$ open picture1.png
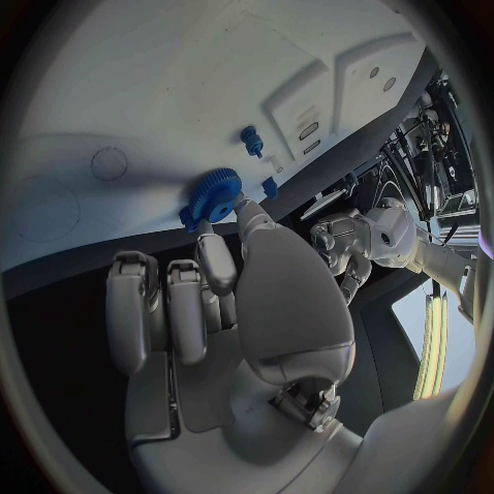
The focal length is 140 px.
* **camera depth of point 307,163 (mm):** 209
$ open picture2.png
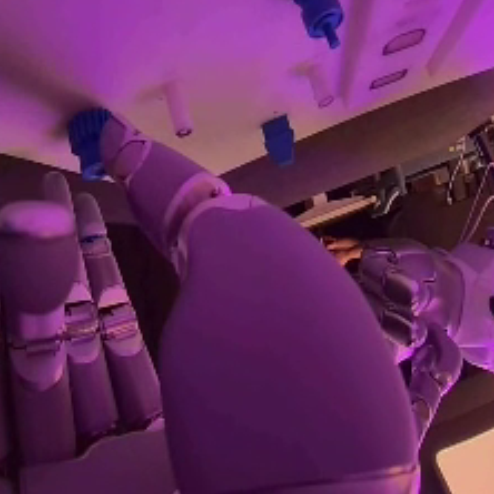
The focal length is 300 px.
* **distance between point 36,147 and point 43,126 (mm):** 18
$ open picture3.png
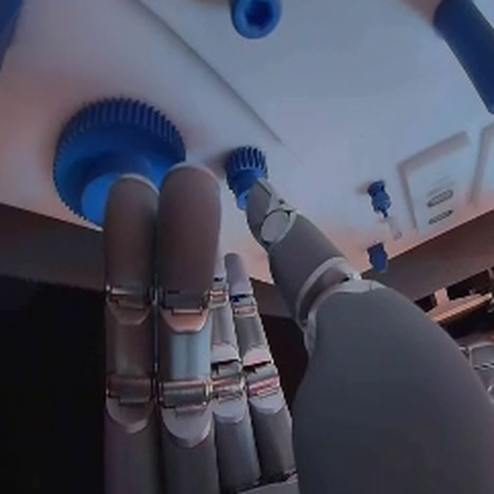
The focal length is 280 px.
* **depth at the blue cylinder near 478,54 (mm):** 61
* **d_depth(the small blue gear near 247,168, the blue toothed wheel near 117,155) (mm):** 31
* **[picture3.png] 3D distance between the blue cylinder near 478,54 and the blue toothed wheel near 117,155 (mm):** 129
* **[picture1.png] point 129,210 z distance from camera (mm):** 94
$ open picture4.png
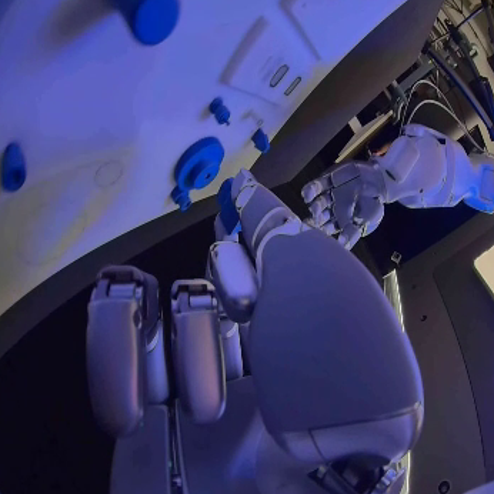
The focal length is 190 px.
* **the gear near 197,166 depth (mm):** 190
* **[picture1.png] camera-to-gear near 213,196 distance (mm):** 127
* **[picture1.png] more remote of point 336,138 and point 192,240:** point 192,240
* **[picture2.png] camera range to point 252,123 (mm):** 188
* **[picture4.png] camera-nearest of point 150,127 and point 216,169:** point 150,127
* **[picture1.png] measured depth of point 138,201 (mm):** 94
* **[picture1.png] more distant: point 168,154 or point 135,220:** point 135,220
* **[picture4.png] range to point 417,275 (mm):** 1957
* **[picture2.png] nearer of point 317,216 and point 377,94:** point 377,94
